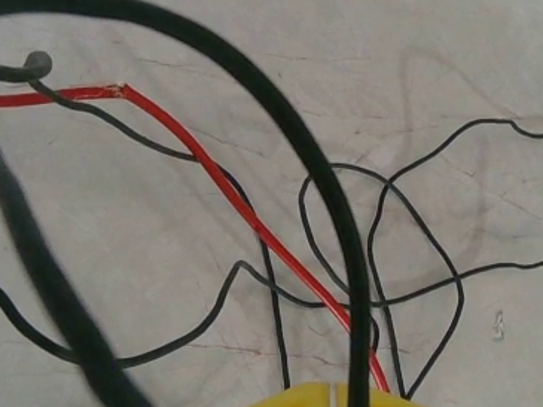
Q1. Checking: how far is pixel (487,257) from my camera right now? Round it. Write numbers in words.
A1. twenty-one centimetres

Q2. the depth at pixel (36,63)? Round it. Write numbers in words.
A2. twenty centimetres

Q3. I'm wondering how far pixel (371,403) is from pixel (171,219). Round it. Write numbers in words.
A3. twelve centimetres

